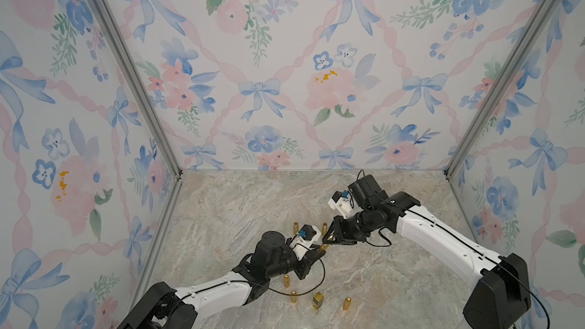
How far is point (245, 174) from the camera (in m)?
1.227
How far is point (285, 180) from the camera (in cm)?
120.8
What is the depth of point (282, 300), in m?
0.885
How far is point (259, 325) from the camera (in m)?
0.842
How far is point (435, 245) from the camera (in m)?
0.533
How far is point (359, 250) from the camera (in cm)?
100.2
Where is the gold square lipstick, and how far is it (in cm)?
(318, 299), 82.5 cm
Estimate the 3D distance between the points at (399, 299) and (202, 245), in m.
0.677
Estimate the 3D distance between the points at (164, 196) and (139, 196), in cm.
19.1
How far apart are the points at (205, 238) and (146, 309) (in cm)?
57.6
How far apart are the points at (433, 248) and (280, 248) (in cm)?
32.3
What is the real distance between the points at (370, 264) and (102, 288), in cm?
80.8
